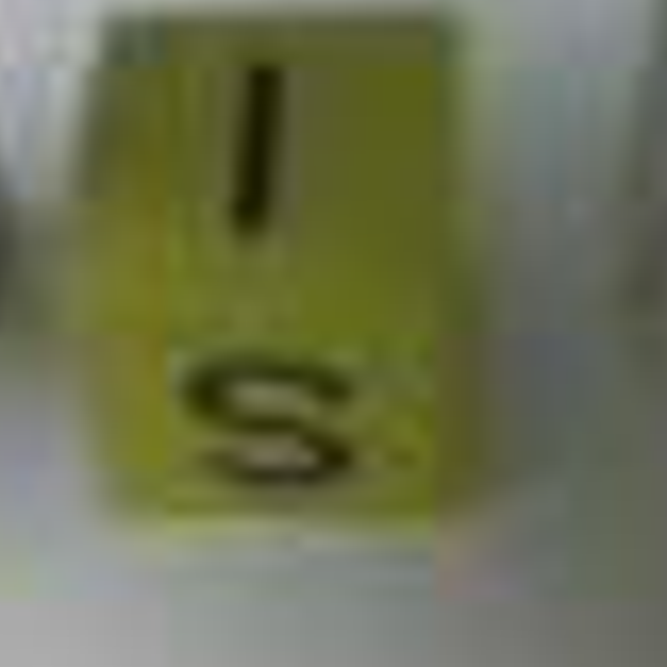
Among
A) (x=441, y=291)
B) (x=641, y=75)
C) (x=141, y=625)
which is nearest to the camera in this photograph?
(x=441, y=291)

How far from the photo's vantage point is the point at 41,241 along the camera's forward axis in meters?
0.189

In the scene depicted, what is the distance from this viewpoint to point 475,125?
19.6 cm

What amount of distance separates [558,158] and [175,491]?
0.192ft

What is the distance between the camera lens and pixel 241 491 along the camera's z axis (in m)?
0.167

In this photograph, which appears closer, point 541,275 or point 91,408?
point 91,408

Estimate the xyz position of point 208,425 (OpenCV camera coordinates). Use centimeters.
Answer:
(-1.1, 0.8, 15.7)

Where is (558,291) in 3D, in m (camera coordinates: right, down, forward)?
(0.024, -0.004, 0.183)

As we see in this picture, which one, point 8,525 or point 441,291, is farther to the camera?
point 8,525

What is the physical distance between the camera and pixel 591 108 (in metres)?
0.196

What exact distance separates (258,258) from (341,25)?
27 millimetres

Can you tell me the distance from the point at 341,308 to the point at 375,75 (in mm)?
25

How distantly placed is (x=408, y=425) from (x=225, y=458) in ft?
0.059

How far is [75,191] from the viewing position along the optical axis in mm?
147

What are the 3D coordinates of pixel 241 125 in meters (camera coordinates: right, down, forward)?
(-0.008, -0.018, 0.151)

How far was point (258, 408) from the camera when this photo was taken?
154 mm

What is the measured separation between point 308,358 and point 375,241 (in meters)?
0.012

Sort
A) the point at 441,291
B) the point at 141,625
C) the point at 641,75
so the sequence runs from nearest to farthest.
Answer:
the point at 441,291, the point at 141,625, the point at 641,75

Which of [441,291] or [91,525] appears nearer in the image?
[441,291]

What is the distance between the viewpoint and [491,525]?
169 millimetres

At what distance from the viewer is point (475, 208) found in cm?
19.0

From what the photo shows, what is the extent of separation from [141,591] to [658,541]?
0.049 m

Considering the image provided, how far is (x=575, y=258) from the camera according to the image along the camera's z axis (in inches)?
7.31
